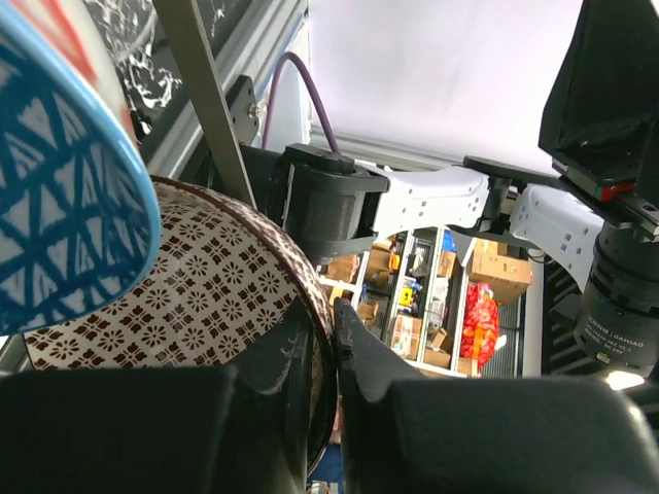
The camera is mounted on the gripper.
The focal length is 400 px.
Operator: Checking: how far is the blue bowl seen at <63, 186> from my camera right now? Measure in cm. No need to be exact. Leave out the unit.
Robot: 7
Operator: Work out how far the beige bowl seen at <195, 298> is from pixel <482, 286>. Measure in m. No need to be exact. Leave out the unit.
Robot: 3.99
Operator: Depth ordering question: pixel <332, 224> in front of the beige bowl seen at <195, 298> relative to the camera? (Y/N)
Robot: N.
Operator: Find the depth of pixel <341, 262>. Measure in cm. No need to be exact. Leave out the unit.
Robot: 394
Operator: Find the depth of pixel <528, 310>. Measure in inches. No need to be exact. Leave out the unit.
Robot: 151
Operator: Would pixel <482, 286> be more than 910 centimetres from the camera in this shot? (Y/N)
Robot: N.
